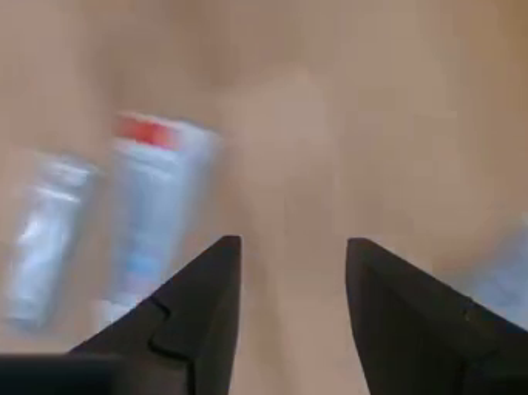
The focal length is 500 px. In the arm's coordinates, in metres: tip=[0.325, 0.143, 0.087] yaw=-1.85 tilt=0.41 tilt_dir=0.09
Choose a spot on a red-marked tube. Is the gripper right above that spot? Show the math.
Red-marked tube: pixel (153, 204)
Spot straight below the gripper: (320, 219)
Error right in the image ≈ -0.066 m
Error up in the image ≈ 0.007 m
Image right, in the arm's axes = (cos(yaw), sin(yaw)) = (cos(-1.85), sin(-1.85)) = (-0.276, -0.961)
Image up, in the arm's axes = (-sin(yaw), cos(yaw)) = (0.961, -0.276)
Move = error right * image right + error up * image up = -0.066 * (-0.276, -0.961) + 0.007 * (0.961, -0.276) = (0.025, 0.061) m
New position = tip + move = (0.325, 0.143) + (0.025, 0.061) = (0.350, 0.204) m
Length of the move = sqrt(0.025^2 + 0.061^2) = 0.066 m
Lined up (within 0.02 m)? 0.066 >= 0.02, so no
